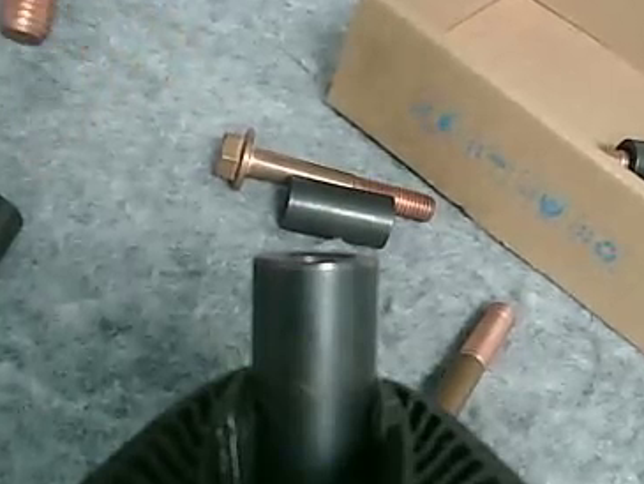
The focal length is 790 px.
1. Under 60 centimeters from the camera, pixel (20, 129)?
yes
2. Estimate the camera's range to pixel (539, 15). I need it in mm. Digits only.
372
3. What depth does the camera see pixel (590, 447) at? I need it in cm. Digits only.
23.0
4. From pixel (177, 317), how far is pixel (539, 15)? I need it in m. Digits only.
0.241
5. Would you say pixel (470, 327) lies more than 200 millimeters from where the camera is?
yes
